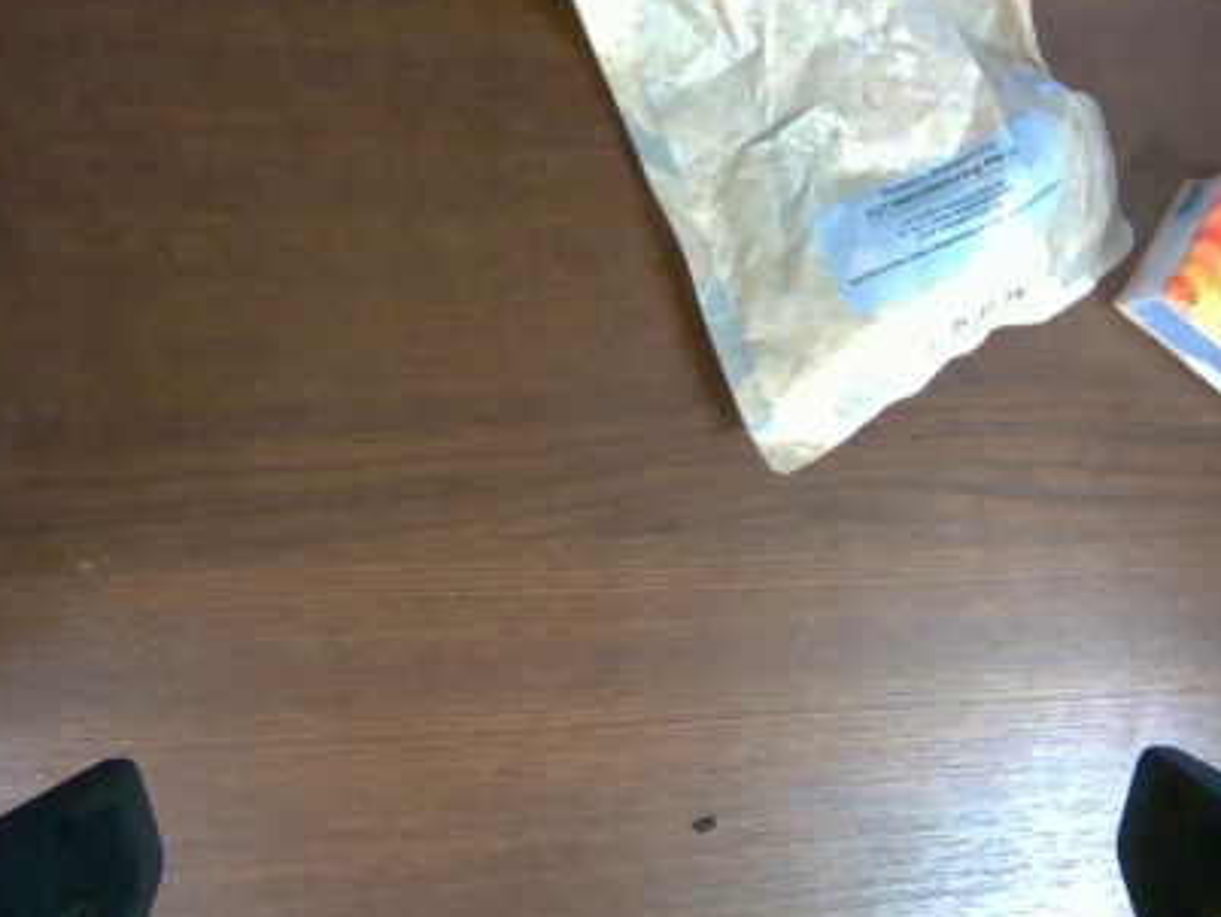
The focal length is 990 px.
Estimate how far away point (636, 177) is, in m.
0.304
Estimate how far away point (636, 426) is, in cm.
30.9
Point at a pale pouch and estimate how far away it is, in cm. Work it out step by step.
Pixel: (876, 156)
Endpoints: (656, 194), (1034, 35)
Apparent size = sqrt((1034 - 656)^2 + (194 - 35)^2) = 410 px
Physical size ≈ 12.5 cm
Depth = focal length * physical size / apparent size = 990 * 12.5 / 410 = 30.2 cm
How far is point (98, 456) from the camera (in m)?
0.284
